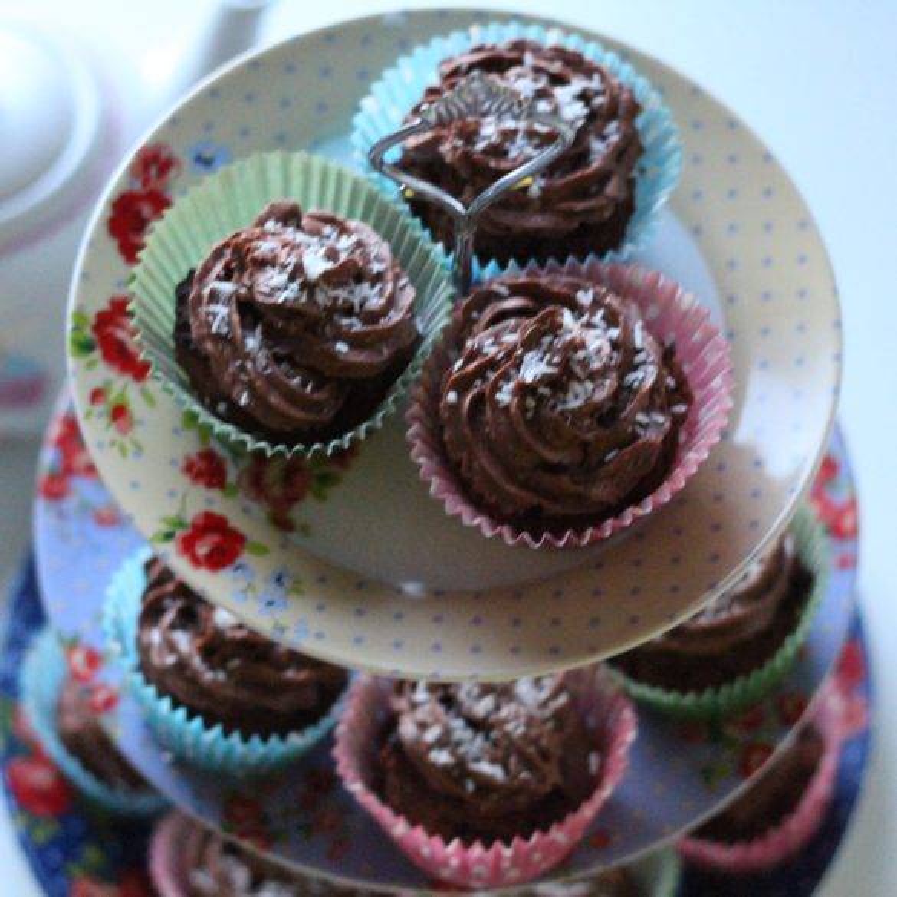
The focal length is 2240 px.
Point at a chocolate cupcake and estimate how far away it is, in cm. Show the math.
Position in the image: (485, 768)
Opposite edges: (341, 775), (626, 762)
Apparent size = √((626 - 341)² + (775 - 762)²) = 285 px
True size ≈ 6.8 cm
Depth = focal length · true size / apparent size = 2240 · 6.8 / 285 = 53.4 cm
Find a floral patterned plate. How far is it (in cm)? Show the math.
Position in the image: (312, 787)
Opposite edges: (72, 658), (778, 744)
Apparent size = √((778 - 72)² + (744 - 658)²) = 711 px
True size ≈ 17.7 cm
Depth = focal length · true size / apparent size = 2240 · 17.7 / 711 = 55.8 cm
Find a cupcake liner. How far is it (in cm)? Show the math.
Position in the image: (667, 327)
Opposite edges: (431, 486), (722, 339)
Apparent size = √((722 - 431)² + (486 - 339)²) = 326 px
True size ≈ 6.8 cm
Depth = focal length · true size / apparent size = 2240 · 6.8 / 326 = 46.7 cm
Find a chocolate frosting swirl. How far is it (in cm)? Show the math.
Position in the image: (558, 400)
Opposite edges: (488, 284), (623, 505)
Apparent size = √((623 - 488)² + (505 - 284)²) = 259 px
True size ≈ 5.2 cm
Depth = focal length · true size / apparent size = 2240 · 5.2 / 259 = 45.0 cm
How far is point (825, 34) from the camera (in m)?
0.706
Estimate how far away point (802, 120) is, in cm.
69.9
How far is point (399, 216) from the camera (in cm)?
48.5
